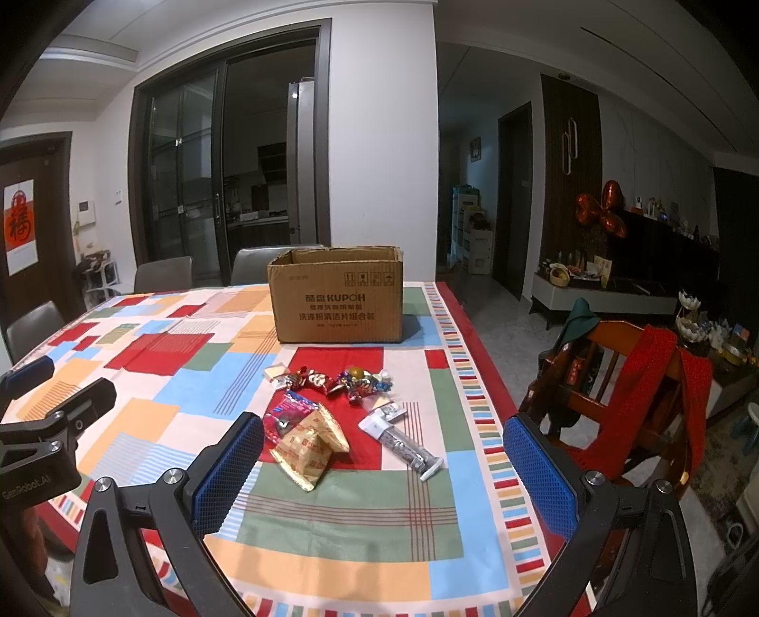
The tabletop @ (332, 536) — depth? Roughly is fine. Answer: 21 centimetres.
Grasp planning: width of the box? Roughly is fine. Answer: 23 centimetres.
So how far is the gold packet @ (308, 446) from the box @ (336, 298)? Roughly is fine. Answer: 28 centimetres.
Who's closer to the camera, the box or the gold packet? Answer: The gold packet.
